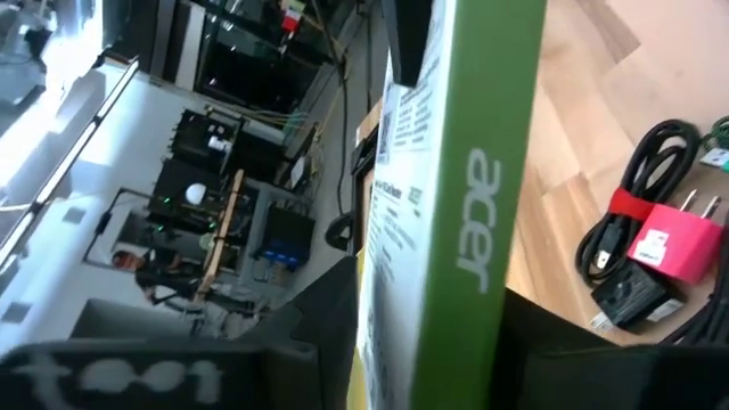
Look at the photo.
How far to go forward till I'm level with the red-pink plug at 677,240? The forward offset of the red-pink plug at 677,240 from the gripper's fingertips along the approach axis is 104mm.
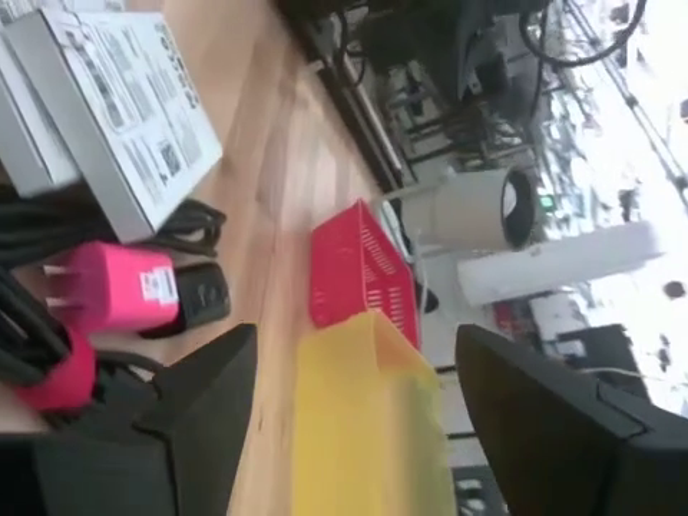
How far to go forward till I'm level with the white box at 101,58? The forward offset of the white box at 101,58 from the gripper's fingertips along the approach axis is 99mm.
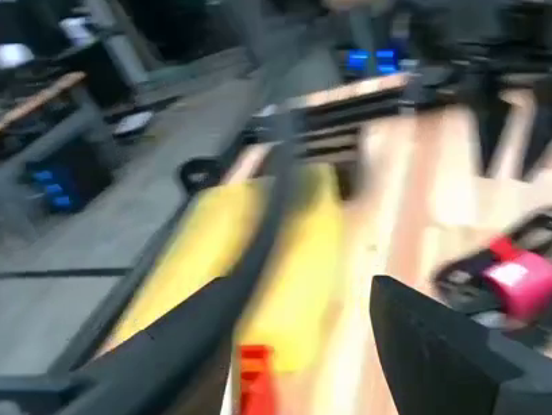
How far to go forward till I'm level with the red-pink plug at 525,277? The forward offset of the red-pink plug at 525,277 from the gripper's fingertips along the approach axis is 202mm.
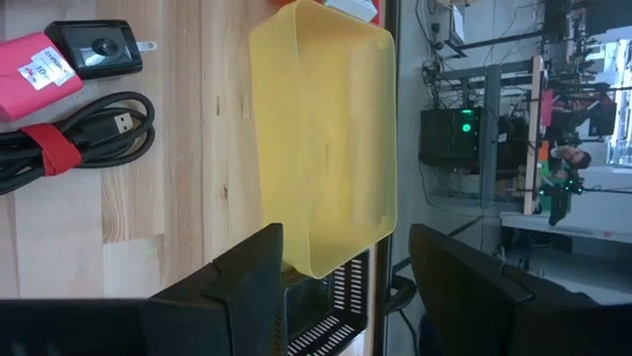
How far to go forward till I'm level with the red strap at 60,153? The forward offset of the red strap at 60,153 from the gripper's fingertips along the approach axis is 77mm.
